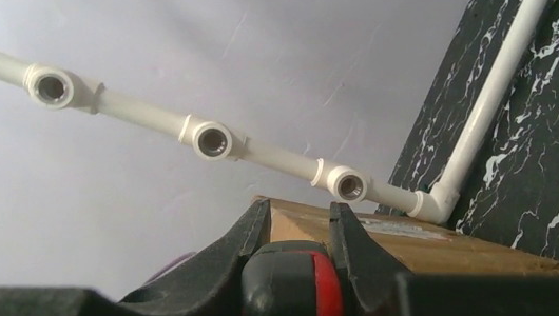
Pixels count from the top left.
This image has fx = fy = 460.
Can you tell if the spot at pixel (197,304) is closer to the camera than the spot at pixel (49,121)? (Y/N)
Y.
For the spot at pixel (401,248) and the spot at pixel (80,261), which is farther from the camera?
spot at pixel (80,261)
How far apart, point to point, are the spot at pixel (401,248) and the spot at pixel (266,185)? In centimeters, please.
45.7
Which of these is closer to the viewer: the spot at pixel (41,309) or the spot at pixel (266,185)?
spot at pixel (41,309)
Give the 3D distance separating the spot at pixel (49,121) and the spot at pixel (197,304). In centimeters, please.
78.1
